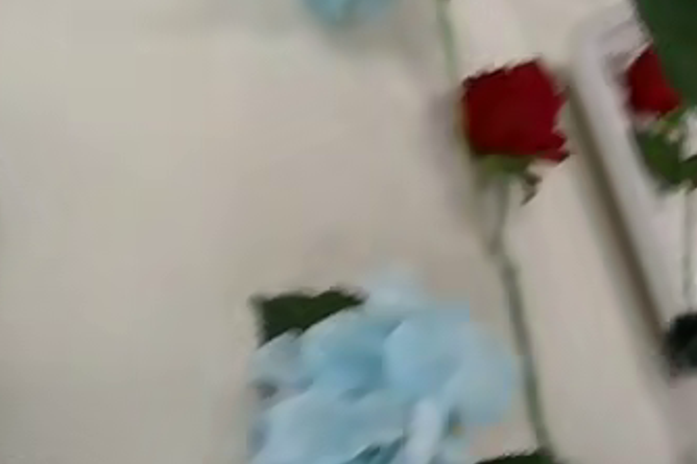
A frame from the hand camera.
Suppose the fingers open to 30 mm. Is the red rose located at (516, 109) narrow enough to slip between them? (Y/N) N
Destination is the red rose. Moving the blue flower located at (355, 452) there: closer to the camera or farther from the camera? farther
Does the blue flower need to move down or up in the image so that it reaches the red rose? up
To get the blue flower over to the red rose, would it have to go right or left in the image? right
